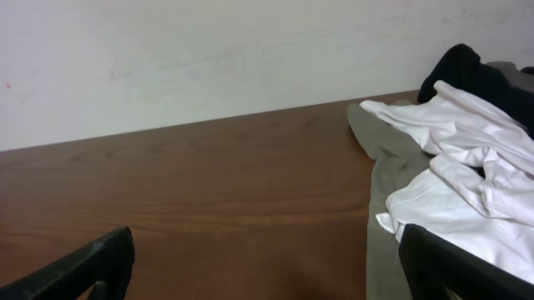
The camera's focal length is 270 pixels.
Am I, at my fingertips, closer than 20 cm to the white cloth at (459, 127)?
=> no
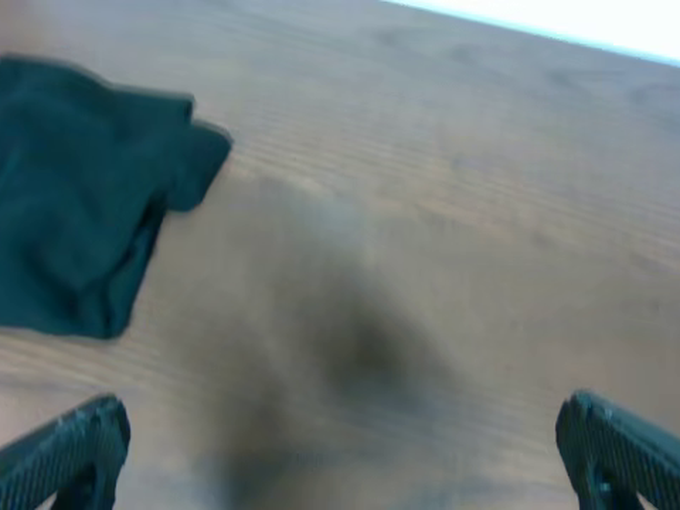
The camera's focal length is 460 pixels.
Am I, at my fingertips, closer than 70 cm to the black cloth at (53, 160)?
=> yes
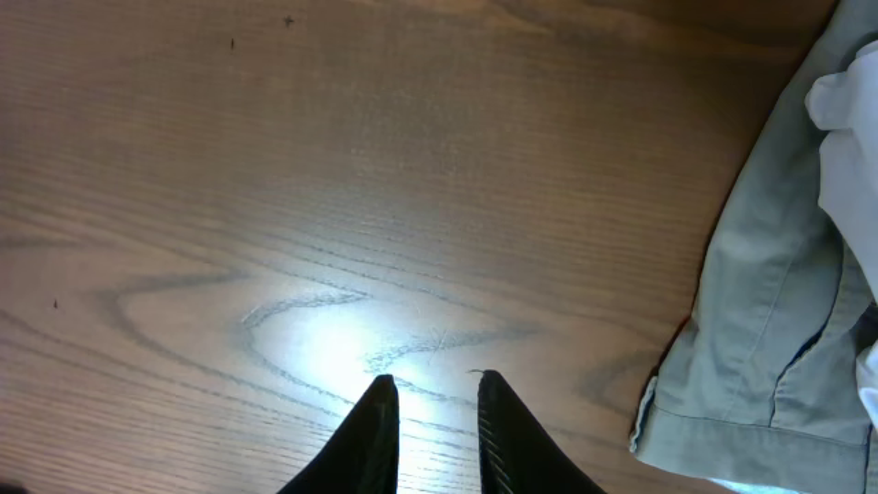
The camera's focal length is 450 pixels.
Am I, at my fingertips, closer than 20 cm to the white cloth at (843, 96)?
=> no
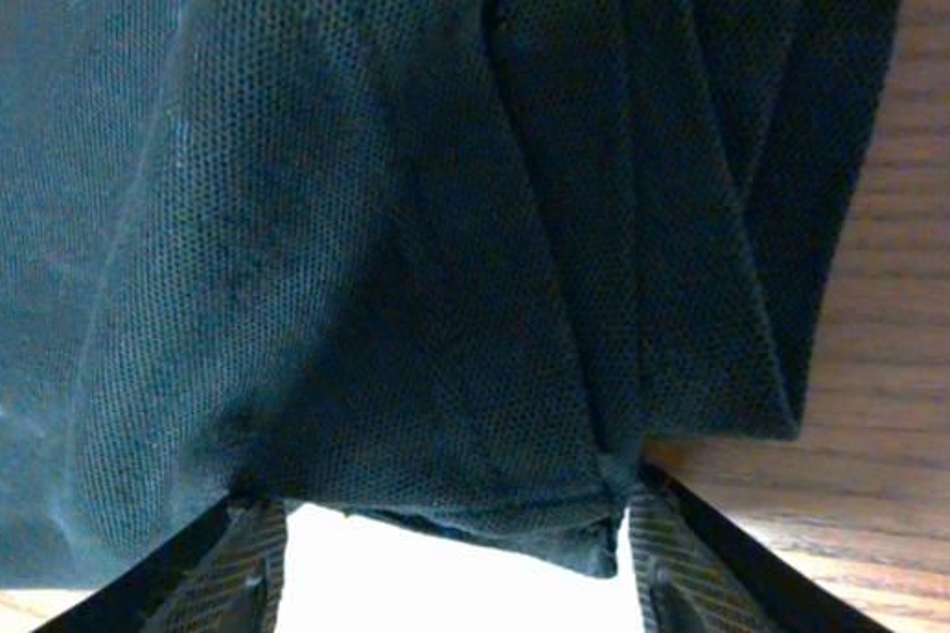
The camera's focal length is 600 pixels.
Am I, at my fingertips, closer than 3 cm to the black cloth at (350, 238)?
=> no
